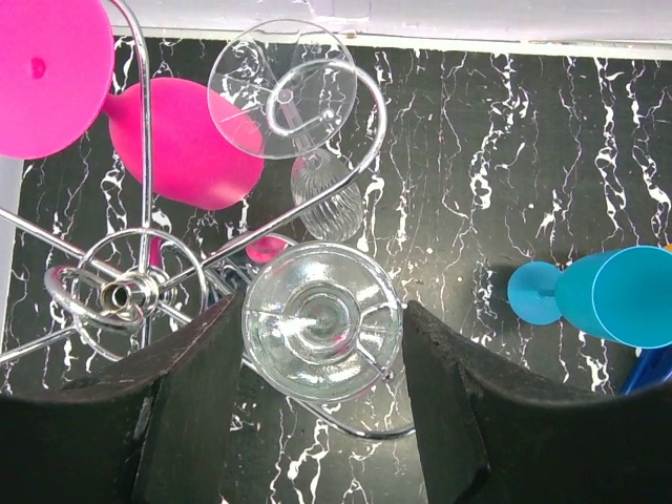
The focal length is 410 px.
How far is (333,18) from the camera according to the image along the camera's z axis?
20.10 inches

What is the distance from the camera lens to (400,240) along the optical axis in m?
0.492

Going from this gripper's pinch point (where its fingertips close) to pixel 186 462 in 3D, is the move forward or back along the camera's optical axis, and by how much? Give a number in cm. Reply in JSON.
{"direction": "back", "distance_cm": 6.2}

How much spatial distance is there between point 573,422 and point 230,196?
0.258m

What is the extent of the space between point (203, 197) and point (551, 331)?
0.426 meters

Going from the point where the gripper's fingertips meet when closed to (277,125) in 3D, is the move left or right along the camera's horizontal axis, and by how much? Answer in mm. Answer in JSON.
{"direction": "left", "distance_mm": 18}

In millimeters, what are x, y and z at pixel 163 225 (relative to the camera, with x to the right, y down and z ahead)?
(-199, -36, 494)

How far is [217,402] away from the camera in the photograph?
11.1 centimetres

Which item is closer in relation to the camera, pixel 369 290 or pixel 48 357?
pixel 369 290

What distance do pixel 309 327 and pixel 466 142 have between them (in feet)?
1.423

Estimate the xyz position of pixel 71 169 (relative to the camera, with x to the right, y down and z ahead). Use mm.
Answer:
(-315, -105, 501)

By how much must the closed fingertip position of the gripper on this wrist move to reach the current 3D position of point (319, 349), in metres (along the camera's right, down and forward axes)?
(-0.001, 0.013, -0.010)

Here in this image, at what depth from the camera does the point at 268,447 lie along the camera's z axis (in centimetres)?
47.0

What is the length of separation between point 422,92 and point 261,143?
408 millimetres

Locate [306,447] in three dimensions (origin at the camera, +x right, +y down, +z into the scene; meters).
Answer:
(-0.026, 0.221, 0.470)

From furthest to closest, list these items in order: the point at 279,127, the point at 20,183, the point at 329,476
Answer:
1. the point at 20,183
2. the point at 329,476
3. the point at 279,127

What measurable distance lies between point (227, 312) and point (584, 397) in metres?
0.096

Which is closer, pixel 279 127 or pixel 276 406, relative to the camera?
pixel 279 127

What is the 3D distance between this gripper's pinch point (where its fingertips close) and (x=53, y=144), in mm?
119

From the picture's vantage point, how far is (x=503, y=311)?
48.3 centimetres

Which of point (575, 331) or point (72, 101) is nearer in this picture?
point (72, 101)

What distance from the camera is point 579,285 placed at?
1.124 ft

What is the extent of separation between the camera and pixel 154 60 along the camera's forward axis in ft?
1.687

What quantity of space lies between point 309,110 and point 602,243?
1.547 ft

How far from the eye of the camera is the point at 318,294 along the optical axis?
0.464ft

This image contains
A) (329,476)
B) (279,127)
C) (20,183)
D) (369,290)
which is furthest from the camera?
(20,183)

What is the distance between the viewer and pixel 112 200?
49.7 cm
